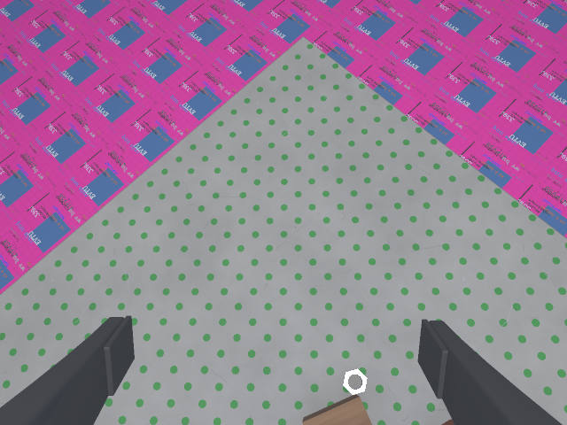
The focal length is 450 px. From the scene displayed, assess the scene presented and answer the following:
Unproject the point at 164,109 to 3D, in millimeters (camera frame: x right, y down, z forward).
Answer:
(-435, -376, 1623)

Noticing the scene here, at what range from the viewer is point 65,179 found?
5.096 ft

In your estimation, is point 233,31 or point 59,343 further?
point 233,31

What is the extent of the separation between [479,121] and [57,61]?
1.588 m

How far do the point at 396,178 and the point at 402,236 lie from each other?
0.210 ft

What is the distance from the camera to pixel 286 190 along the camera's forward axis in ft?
1.545

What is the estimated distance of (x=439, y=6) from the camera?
1698mm

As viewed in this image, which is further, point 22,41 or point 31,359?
point 22,41

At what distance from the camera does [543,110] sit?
59.94 inches

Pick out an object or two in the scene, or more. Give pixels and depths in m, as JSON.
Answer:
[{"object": "nut", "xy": [361, 387], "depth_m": 0.393}]

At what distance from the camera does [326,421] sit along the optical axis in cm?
35.8

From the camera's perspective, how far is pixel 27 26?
5.902 feet

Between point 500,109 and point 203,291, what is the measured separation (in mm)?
1438

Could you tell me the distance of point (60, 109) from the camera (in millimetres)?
1653

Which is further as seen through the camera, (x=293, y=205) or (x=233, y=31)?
(x=233, y=31)

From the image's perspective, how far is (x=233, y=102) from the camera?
1.680 ft

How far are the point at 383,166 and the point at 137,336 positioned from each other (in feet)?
0.991

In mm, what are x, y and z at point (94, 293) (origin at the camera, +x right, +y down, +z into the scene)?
(-190, 81, 447)
